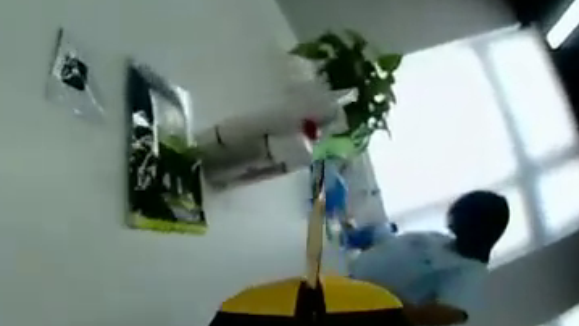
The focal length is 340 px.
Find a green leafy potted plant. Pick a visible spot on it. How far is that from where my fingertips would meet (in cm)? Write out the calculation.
Where the fingertips would meet: pixel (299, 253), depth ~ 12.4 cm
Green leafy potted plant: pixel (349, 63), depth ~ 102.3 cm
Ahead = object depth - fingertip depth = 102.3 - 12.4 = 89.9 cm
Right of the fingertips ~ 13.3 cm
Down from the fingertips ~ -22.4 cm
Total distance = sqrt(ahead**2 + right**2 + down**2) = sqrt(89.9**2 + 13.3**2 + (-22.4)**2) = 93.6 cm
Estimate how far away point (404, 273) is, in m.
1.032
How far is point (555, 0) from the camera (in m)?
2.269
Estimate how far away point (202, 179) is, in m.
0.354
